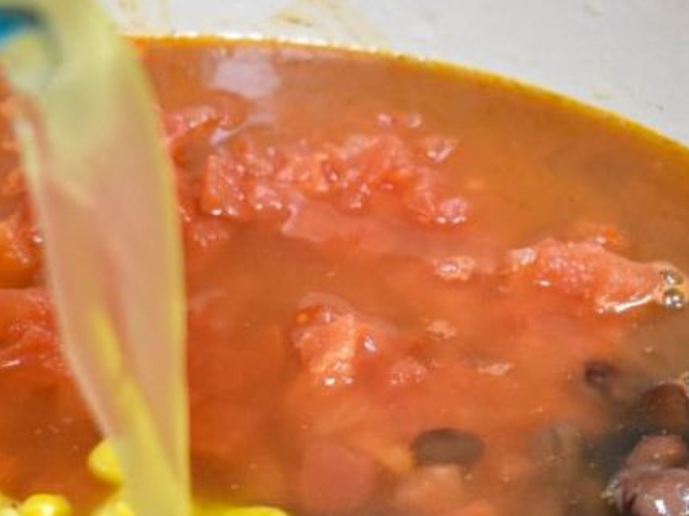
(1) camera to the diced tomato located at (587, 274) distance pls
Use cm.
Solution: It's 51.0 centimetres away.
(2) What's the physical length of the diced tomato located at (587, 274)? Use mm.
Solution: 27 millimetres.
